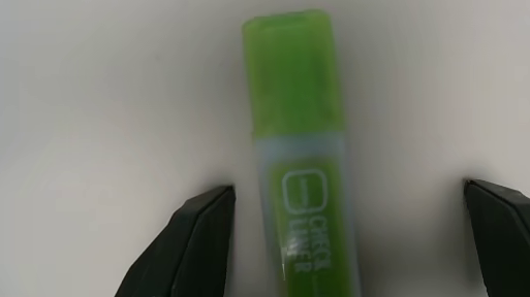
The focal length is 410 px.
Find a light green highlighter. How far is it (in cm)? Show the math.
Pixel: (289, 47)
Edge pixels: (261, 191), (346, 182)
Size in the image = sqrt((346 - 261)^2 + (191 - 182)^2) = 85 px
True size: about 2.4 cm
Distance from the camera = focal length * true size / size in the image = 410 * 2.4 / 85 = 11.6 cm
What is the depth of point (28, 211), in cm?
11.8
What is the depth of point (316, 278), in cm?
11.0
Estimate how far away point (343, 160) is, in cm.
11.3
